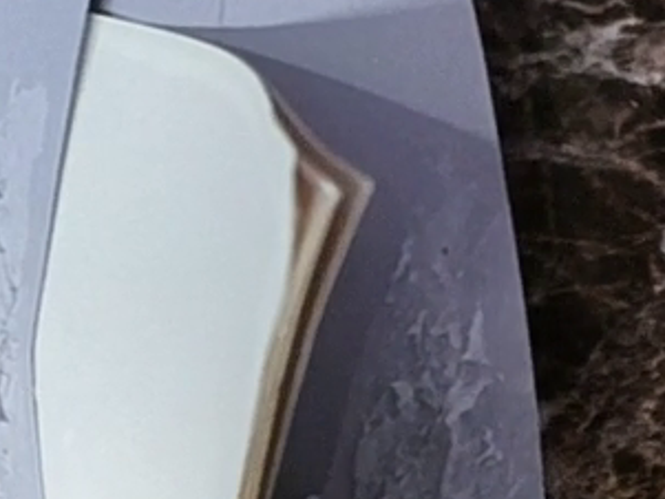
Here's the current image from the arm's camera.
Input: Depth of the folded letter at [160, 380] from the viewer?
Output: About 4.2 inches.
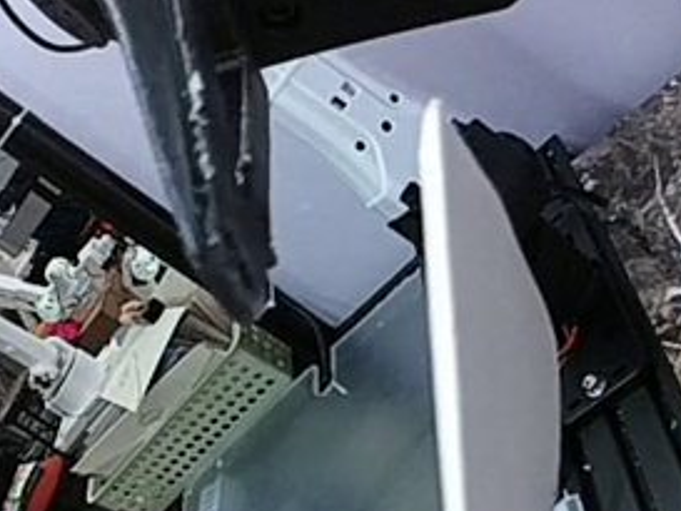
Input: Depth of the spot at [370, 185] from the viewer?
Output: About 18.8 inches.
